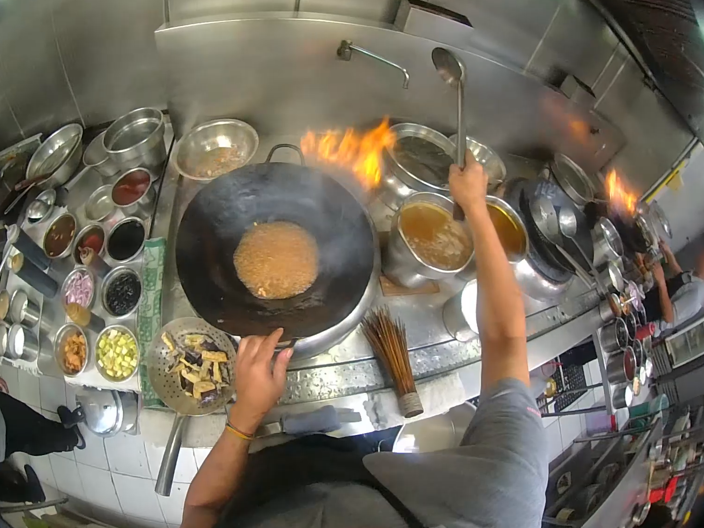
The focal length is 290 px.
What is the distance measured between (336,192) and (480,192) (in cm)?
34.6

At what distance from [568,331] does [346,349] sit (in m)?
0.871

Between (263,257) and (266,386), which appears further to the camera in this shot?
(263,257)

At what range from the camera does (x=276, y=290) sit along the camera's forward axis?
0.640m

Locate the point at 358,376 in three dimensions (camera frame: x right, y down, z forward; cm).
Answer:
(2.0, 29.1, 70.6)

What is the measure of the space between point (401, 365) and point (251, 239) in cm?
47.7

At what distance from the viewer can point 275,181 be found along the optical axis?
68.8 centimetres

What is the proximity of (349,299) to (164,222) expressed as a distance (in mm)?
593

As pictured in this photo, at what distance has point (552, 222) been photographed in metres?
0.937

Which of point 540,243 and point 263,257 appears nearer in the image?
point 263,257

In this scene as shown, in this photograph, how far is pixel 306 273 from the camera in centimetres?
67.0

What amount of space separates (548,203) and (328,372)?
1.052m

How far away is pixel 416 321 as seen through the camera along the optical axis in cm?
79.7

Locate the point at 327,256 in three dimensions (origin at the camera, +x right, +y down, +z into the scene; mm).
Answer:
(-55, -18, 648)

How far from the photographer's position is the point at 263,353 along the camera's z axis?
426 mm

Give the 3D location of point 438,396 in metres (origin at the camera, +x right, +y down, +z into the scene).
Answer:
(0.221, 0.336, 0.650)

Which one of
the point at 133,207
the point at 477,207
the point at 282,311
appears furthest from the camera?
the point at 133,207

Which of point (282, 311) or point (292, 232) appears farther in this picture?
point (292, 232)

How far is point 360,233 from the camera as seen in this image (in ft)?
2.095

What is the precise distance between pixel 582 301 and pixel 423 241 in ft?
3.059

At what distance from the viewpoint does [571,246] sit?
3.002ft

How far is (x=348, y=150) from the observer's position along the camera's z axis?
646 mm

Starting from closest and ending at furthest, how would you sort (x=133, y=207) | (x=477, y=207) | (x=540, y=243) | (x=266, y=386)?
(x=266, y=386) < (x=477, y=207) < (x=133, y=207) < (x=540, y=243)
